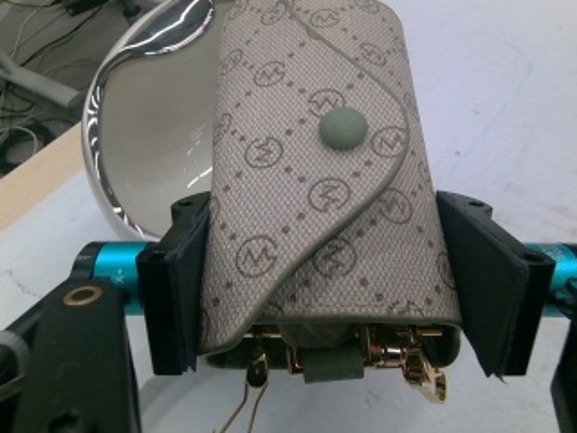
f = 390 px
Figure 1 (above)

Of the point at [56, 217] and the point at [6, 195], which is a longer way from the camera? the point at [6, 195]
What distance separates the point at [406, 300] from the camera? 7.0 cm
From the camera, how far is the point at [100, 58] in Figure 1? 147.4 cm
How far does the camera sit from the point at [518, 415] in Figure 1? 16.1 cm
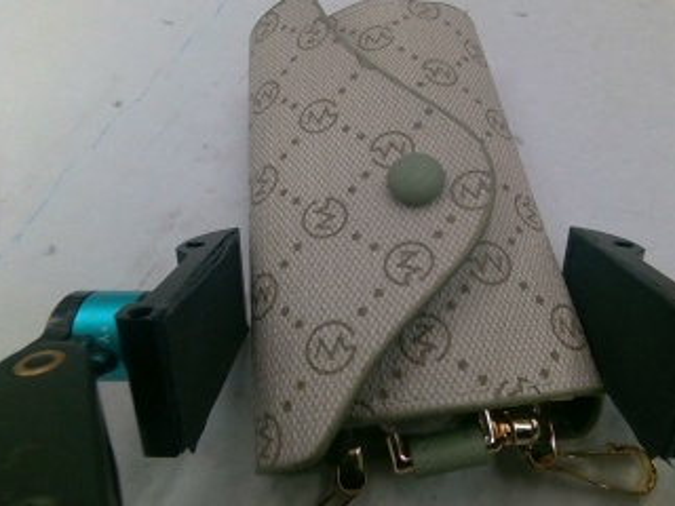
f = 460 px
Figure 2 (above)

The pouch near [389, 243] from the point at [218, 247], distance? 3.1 cm
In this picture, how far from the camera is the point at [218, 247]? 8.4 cm
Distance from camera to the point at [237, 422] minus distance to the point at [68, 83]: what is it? -5.1 cm
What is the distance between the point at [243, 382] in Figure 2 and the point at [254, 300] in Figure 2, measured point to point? 2.3 cm
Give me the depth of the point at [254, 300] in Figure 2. 8.2 cm
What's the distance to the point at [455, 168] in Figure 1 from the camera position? 23.1 cm
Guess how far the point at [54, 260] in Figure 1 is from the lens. 24.0 cm
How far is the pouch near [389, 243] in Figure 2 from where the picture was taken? 7.8 cm
